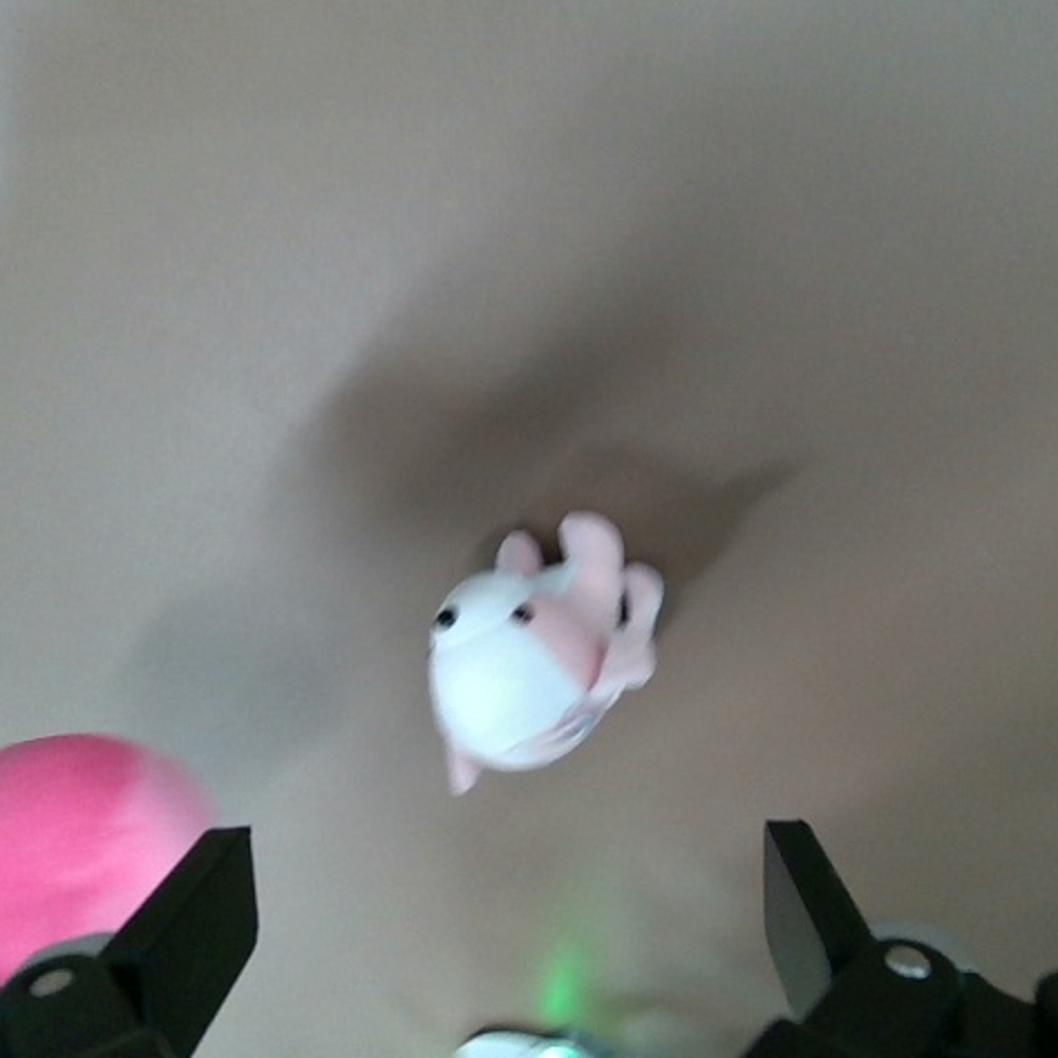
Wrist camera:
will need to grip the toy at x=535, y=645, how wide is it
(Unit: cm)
About 10.8 cm, judging by the image.

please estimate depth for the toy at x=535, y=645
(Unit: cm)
Estimated at 47.3 cm.

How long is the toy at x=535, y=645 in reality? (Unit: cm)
15.7 cm.

